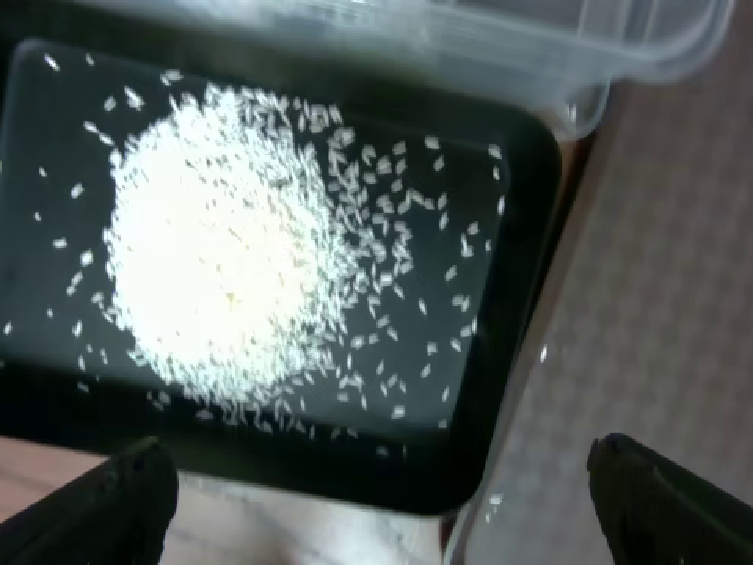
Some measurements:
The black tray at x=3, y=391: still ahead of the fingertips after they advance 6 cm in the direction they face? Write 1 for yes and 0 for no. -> 1
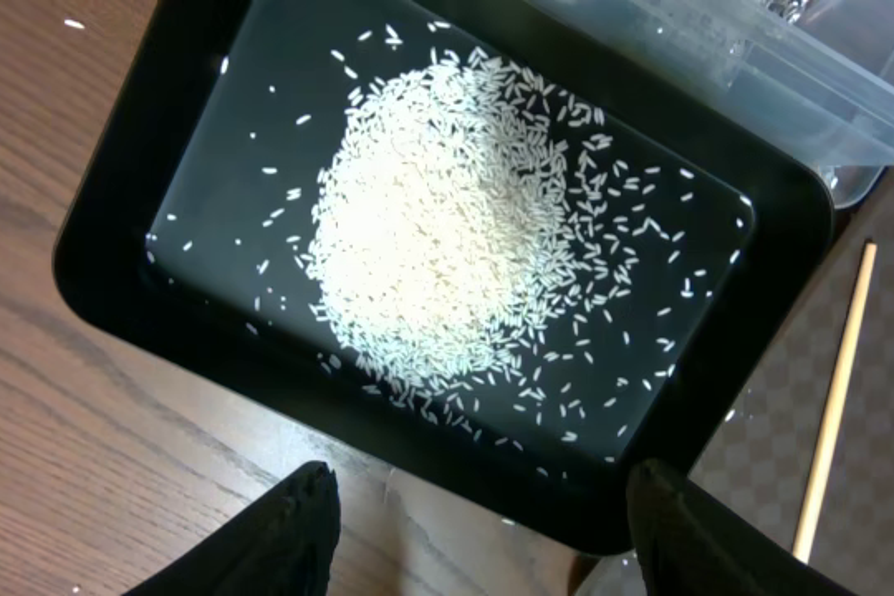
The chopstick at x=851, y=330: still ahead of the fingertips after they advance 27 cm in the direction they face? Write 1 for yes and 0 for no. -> 0
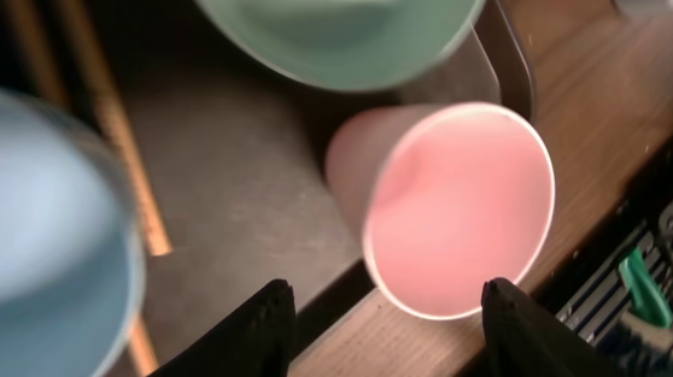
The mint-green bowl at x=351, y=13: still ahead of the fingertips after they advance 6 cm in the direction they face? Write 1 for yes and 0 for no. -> 1
